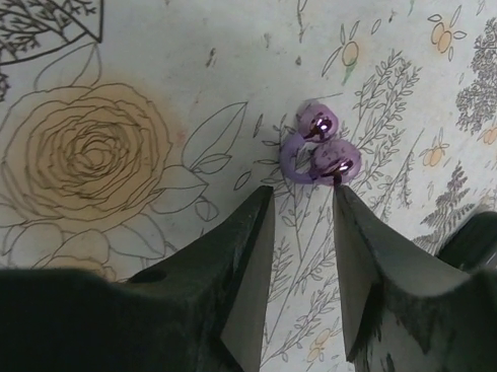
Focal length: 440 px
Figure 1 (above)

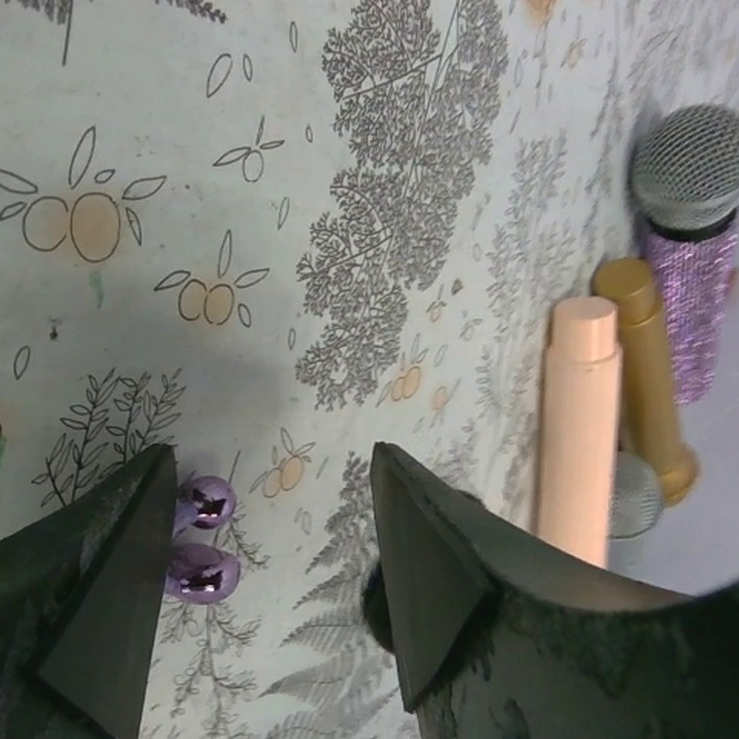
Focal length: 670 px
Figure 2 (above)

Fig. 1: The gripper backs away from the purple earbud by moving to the left.
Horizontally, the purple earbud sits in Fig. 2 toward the left.
